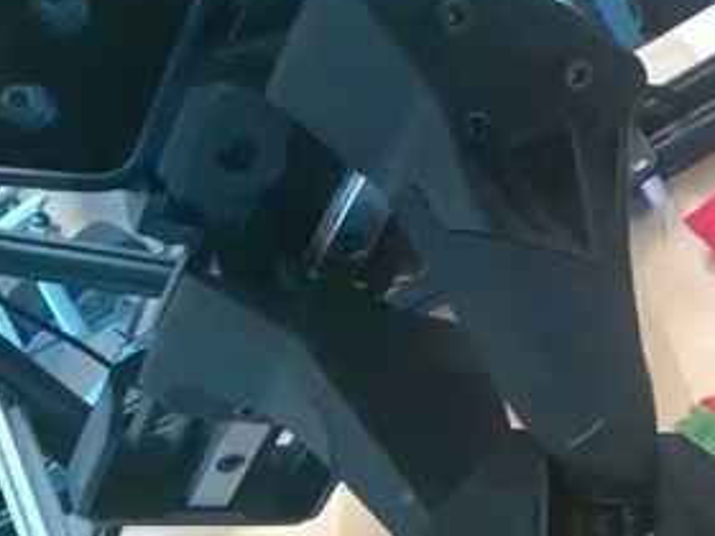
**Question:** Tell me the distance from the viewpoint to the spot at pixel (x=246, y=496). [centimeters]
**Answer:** 19 centimeters

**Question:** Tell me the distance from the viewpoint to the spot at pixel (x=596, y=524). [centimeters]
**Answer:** 10 centimeters

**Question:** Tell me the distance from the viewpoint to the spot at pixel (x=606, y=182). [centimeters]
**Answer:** 13 centimeters

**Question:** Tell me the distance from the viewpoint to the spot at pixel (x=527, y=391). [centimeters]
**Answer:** 11 centimeters

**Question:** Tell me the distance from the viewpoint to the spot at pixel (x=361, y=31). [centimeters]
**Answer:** 12 centimeters

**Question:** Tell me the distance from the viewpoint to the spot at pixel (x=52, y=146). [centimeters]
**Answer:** 15 centimeters

